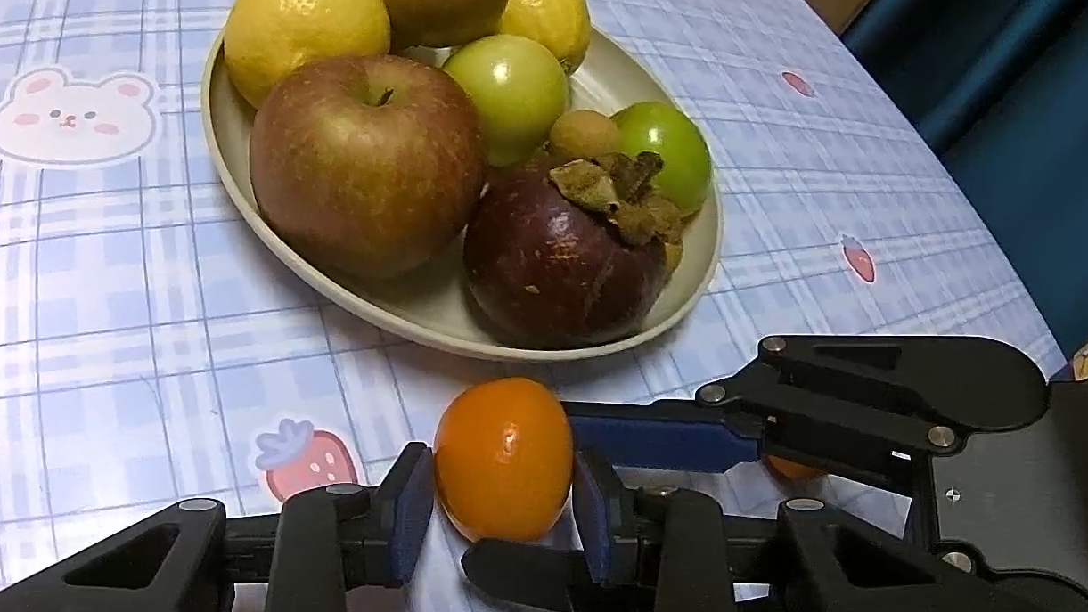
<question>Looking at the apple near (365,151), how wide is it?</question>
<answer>~59 mm</answer>
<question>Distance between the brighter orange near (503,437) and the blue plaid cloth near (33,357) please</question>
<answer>~125 mm</answer>
